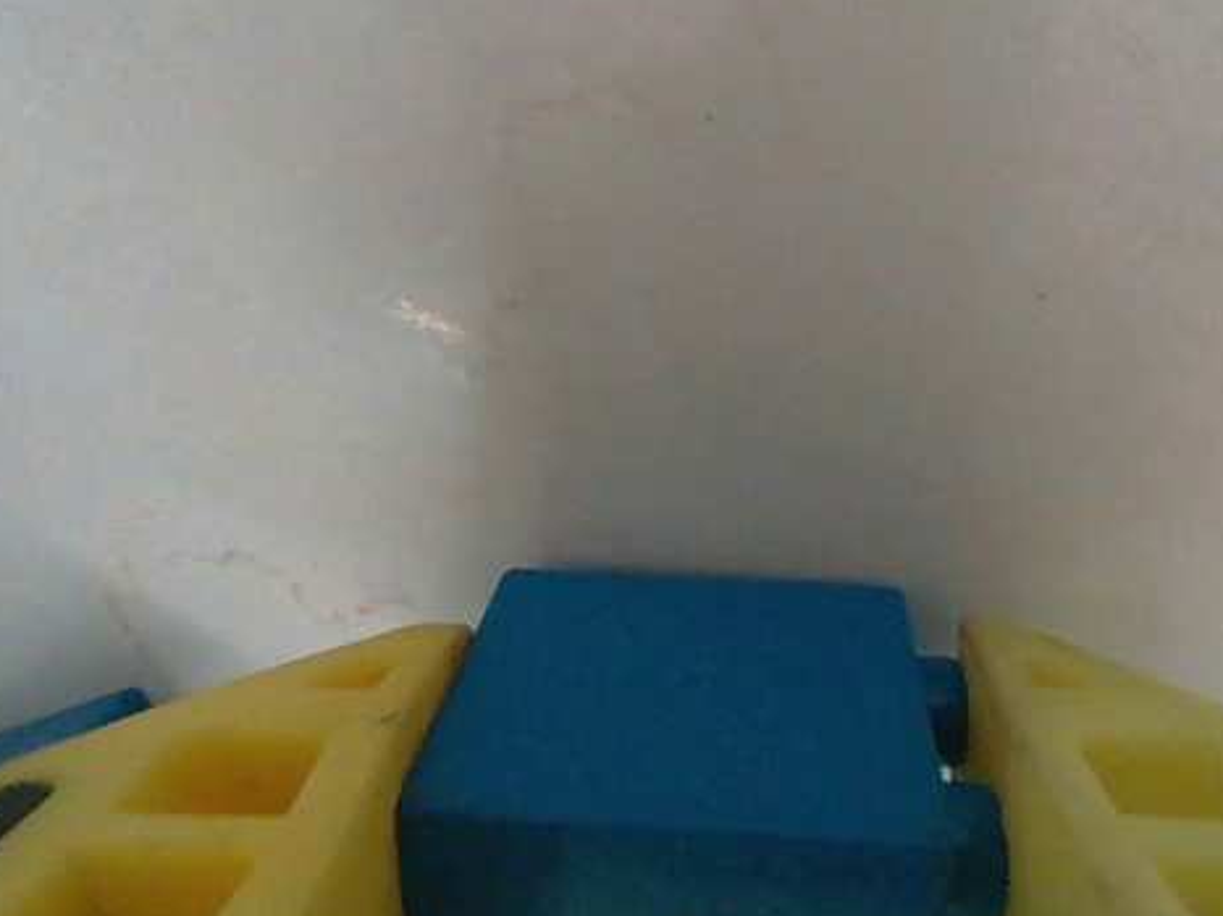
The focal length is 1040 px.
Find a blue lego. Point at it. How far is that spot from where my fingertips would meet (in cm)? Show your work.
Where the fingertips would meet: at (705, 678), depth ≈ 9.4 cm
Blue lego: at (670, 757), depth ≈ 7.6 cm
Ahead = object depth − fingertip depth = 7.6 − 9.4 = -1.8 cm
Right of the fingertips ≈ -0.3 cm
Down from the fingertips ≈ 0.0 cm
Total distance = √(ahead² + right² + down²) = √((-1.8)² + (-0.3)² + 0.0²) = 1.8 cm
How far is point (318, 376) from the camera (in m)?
0.10
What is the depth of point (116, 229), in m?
0.10
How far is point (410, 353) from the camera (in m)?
0.10
